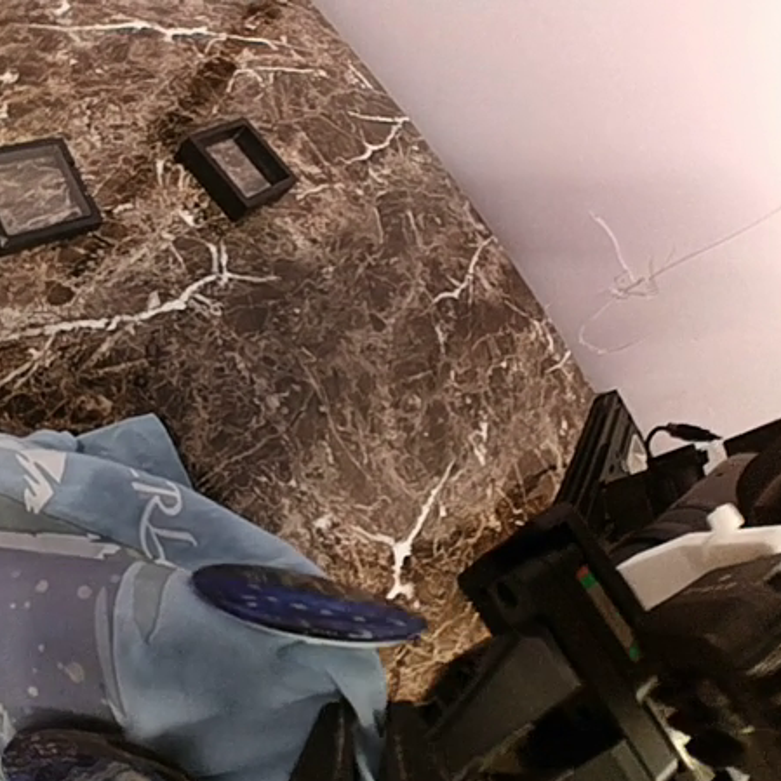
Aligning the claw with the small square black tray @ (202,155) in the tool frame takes 3.9 inches left and 3.8 inches up.
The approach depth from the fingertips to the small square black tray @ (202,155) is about 14.0 inches.
